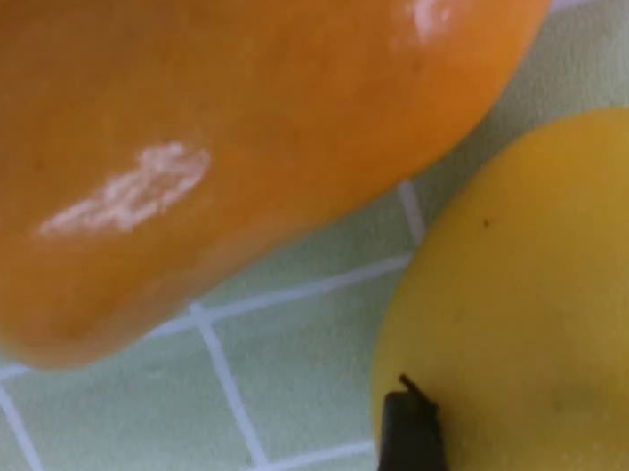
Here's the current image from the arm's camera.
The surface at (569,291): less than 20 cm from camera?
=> Yes
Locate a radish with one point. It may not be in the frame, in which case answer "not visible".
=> not visible
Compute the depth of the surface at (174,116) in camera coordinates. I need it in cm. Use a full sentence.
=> The camera is separated from the surface at (174,116) by 9.7 cm.
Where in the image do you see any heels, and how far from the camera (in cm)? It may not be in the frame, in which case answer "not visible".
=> not visible
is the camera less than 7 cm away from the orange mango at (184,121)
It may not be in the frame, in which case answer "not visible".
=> No
